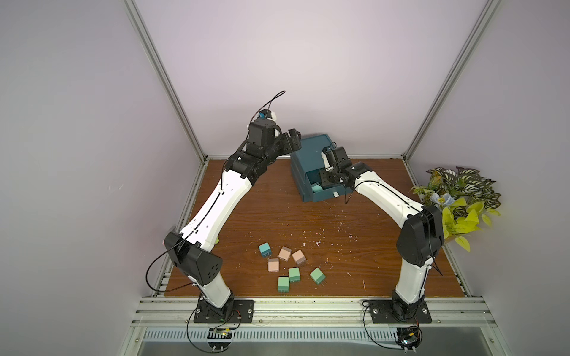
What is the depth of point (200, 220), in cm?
45.4
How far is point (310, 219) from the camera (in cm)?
97.8
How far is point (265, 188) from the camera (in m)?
1.09
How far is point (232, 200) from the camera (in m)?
0.49
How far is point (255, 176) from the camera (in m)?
0.53
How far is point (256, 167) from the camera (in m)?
0.52
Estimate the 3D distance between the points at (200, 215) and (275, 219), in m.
0.56
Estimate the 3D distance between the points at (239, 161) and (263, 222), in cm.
51.7
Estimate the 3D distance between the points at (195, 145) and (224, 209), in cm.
83.6
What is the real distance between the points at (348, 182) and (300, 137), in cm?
21.3
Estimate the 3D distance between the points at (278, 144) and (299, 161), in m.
0.29
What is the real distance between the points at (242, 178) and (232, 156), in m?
0.07
